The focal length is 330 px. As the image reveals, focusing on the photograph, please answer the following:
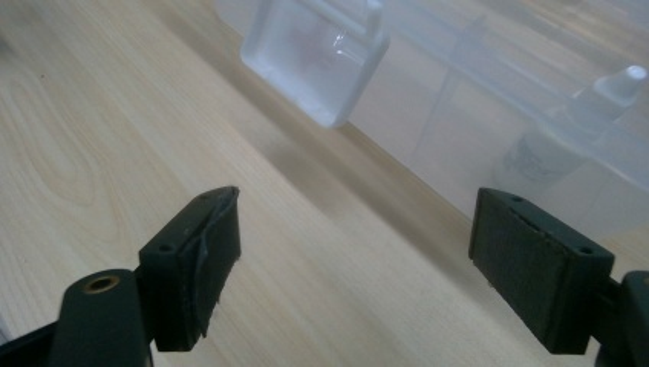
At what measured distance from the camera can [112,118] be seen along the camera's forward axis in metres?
0.221

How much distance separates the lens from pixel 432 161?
7.11 inches

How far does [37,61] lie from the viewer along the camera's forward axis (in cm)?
24.4

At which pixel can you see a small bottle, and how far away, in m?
[565, 121], 0.106 m

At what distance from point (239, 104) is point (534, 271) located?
0.197m

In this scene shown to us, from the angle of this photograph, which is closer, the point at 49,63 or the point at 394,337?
the point at 394,337

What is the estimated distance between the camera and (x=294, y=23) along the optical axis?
157 millimetres

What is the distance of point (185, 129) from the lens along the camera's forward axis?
21.6 centimetres

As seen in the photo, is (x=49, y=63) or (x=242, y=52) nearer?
(x=242, y=52)

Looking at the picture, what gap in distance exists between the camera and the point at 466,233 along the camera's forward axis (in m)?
0.184

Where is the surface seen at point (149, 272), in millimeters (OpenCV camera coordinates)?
(-35, 18, 66)

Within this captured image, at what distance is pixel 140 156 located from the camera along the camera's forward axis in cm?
20.7

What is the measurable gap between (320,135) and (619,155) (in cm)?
14.8

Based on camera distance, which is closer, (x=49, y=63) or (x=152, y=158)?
(x=152, y=158)

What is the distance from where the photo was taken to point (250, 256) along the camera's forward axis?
17.9cm

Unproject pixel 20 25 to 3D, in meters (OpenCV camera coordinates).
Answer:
(-0.238, -0.124, 0.261)

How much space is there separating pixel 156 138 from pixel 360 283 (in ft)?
0.509

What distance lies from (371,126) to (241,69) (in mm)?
106
